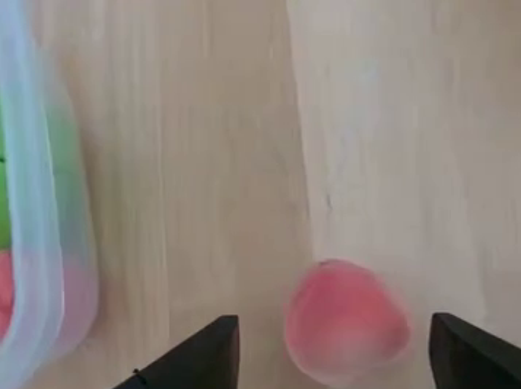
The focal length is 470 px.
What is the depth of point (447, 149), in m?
0.14
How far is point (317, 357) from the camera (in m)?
0.12
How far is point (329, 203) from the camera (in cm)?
14.7
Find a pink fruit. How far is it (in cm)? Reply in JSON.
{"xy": [346, 322], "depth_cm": 12.2}
